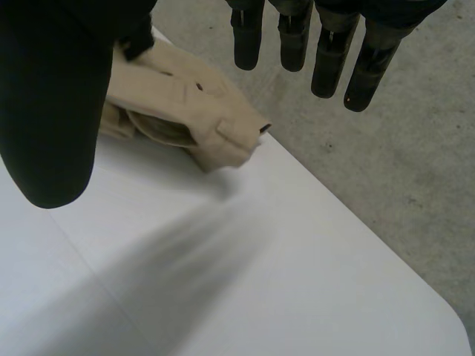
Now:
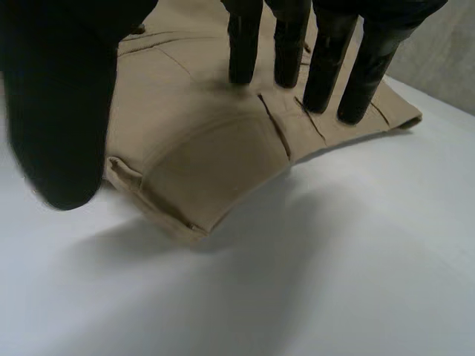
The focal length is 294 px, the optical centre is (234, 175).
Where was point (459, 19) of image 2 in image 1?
[281, 66]
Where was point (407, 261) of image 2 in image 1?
[80, 299]
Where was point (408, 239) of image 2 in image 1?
[97, 278]
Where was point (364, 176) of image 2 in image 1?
[94, 218]
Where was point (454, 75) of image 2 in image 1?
[275, 110]
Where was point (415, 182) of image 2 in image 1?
[147, 223]
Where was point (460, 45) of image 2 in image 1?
[280, 87]
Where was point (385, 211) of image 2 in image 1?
[92, 253]
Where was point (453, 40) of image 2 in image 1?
[277, 82]
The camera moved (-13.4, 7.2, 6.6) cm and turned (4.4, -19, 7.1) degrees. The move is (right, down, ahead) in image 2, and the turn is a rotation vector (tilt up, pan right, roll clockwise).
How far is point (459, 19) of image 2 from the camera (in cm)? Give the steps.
Same point in image 1: (281, 66)
Lens distortion: small
With the camera's turn undone = (281, 66) rotated by (-4.4, 19, -7.1) degrees = (373, 69)
Shift in x = 373 - 459 = -86 px
Pixels from centre = 373 - 234 = 139 px
Depth = (focal length * move right - pixels from centre * move ahead) / shift = (294 * (-13.4) - 139 * 6.6) / (-86) = (-3939.6 - 917.4) / (-86) = -4857 / (-86) = 56.5 cm
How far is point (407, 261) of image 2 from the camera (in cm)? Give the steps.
Same point in image 1: (80, 299)
Lens distortion: small
With the camera's turn undone = (80, 299) rotated by (-4.4, 19, -7.1) degrees = (202, 324)
Shift in x = 202 - 407 = -205 px
Pixels from centre = 202 - 234 = -32 px
Depth = (focal length * move right - pixels from centre * move ahead) / shift = (294 * (-13.4) - (-32) * 6.6) / (-205) = (-3939.6 - (-211.2)) / (-205) = -3728.4 / (-205) = 18.2 cm
